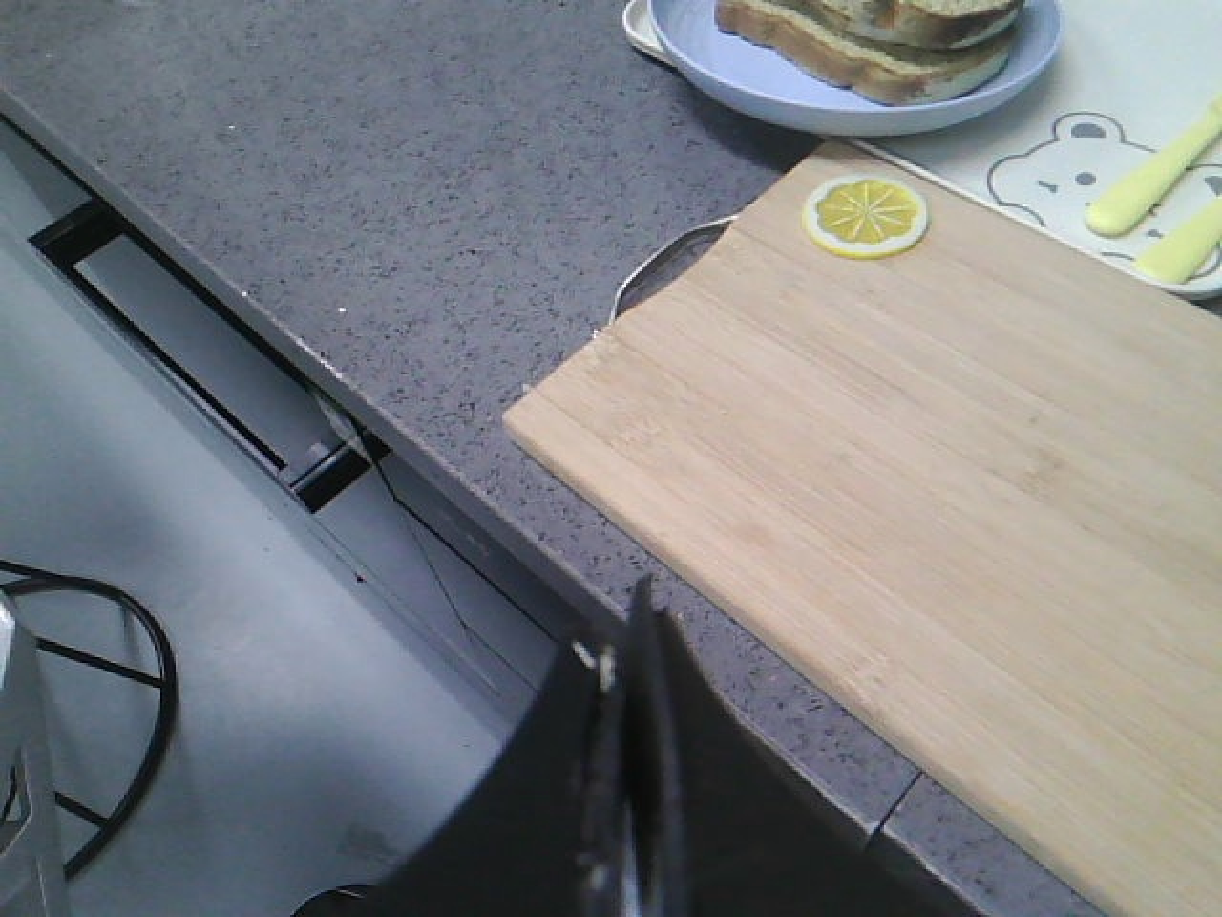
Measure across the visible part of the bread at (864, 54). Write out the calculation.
True size ≈ 13.6 cm
Opposite edges: (746, 39), (996, 72)
Size in pixels = √((996 - 746)² + (72 - 39)²) = 252 px
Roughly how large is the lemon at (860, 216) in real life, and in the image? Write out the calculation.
True size ≈ 5.7 cm
Opposite edges: (802, 216), (927, 216)
Size in pixels = 927 - 802 = 125 px
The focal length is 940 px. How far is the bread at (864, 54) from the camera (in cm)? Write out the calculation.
Depth = focal length × true size / size in pixels = 940 × 13.6 / 252 = 50.7 cm
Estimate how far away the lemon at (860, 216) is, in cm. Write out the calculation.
Depth = focal length × true size / size in pixels = 940 × 5.7 / 125 = 42.9 cm
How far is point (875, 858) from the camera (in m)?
0.319
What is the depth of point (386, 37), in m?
0.616
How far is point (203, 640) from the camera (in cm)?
127.5
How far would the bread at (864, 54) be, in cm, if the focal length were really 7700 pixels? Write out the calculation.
Depth = focal length × true size / size in pixels = 7700 × 13.6 / 252 = 415.6 cm
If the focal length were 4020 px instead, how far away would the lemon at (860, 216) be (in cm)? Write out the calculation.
Depth = focal length × true size / size in pixels = 4020 × 5.7 / 125 = 183.3 cm
